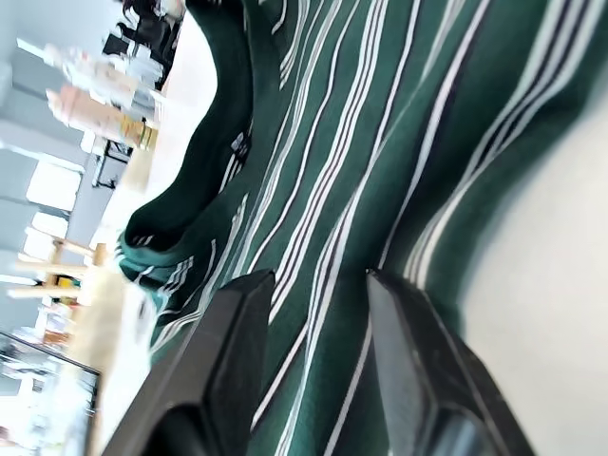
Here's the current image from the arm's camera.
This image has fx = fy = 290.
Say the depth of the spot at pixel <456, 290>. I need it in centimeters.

about 9.1 cm

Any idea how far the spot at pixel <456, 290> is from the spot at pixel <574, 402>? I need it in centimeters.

about 4.1 cm

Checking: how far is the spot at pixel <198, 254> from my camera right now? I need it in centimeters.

about 23.7 cm

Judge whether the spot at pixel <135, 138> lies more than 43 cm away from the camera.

yes

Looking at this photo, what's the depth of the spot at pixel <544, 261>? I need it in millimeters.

about 89 mm

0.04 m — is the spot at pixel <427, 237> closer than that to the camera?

no

